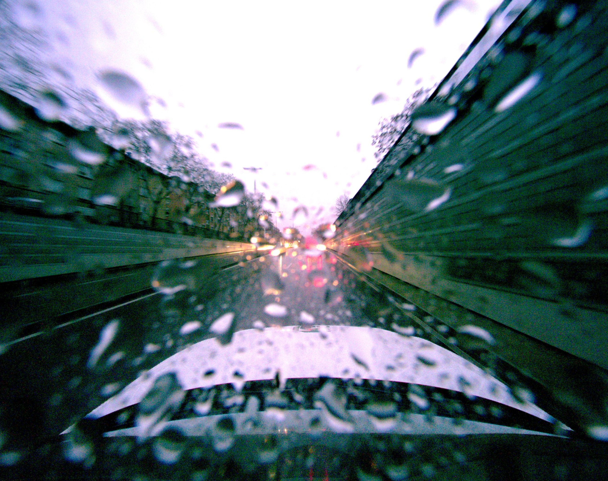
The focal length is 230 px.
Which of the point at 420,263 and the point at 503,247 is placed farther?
the point at 420,263

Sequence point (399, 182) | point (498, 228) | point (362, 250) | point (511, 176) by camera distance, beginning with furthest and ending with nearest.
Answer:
point (362, 250) → point (399, 182) → point (498, 228) → point (511, 176)

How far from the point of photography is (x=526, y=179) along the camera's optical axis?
2.97 meters

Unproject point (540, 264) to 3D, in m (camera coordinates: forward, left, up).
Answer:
(2.85, -2.91, -0.32)

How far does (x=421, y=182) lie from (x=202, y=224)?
6025cm

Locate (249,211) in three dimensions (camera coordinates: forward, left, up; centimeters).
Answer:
(5649, 1468, 681)

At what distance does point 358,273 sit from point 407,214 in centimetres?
396

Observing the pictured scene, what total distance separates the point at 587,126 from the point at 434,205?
2.88 meters

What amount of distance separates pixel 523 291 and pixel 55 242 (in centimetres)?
1920

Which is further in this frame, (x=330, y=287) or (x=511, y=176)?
(x=330, y=287)

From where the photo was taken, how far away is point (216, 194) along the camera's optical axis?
4558cm

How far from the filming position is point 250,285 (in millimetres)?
7544

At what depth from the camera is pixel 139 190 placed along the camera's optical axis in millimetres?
37538

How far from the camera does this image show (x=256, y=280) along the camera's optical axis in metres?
8.47

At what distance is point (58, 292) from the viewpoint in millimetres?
12306

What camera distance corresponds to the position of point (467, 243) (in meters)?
4.18

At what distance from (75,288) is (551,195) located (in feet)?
65.3

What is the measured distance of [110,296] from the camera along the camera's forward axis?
5.64 metres

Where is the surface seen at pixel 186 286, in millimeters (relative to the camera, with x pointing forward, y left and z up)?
(8022, 4308, -1649)

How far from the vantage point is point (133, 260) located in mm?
17712

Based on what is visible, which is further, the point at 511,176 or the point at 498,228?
the point at 498,228

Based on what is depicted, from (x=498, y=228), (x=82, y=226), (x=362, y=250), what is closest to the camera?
(x=498, y=228)

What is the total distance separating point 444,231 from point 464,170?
129 cm
